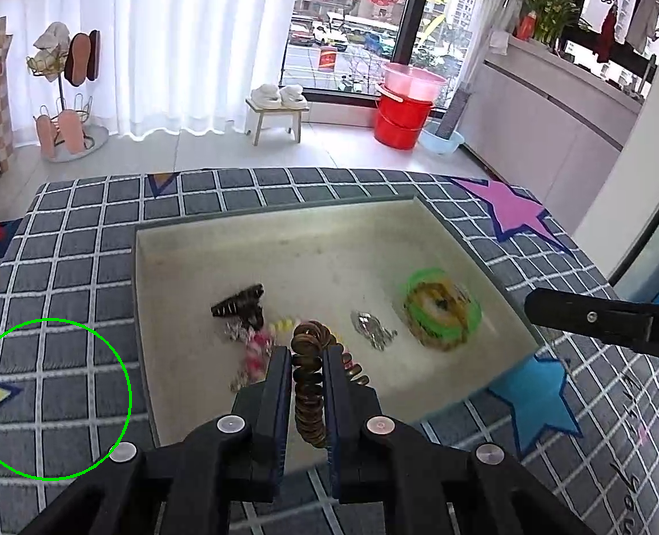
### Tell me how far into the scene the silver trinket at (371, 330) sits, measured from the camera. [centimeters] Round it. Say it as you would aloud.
twenty-six centimetres

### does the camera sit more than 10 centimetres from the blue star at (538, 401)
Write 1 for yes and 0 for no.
1

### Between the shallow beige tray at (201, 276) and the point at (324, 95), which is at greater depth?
the point at (324, 95)

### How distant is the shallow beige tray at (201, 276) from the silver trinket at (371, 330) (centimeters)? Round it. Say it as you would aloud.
fourteen centimetres

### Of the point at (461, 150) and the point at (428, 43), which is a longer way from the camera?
the point at (461, 150)

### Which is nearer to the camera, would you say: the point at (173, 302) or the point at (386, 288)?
the point at (173, 302)

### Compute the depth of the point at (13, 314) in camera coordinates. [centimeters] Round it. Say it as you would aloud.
twenty centimetres

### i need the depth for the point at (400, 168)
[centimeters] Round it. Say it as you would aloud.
one hundred seventy-six centimetres

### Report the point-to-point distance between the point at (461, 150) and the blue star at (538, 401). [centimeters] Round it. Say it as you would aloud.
two hundred twenty centimetres

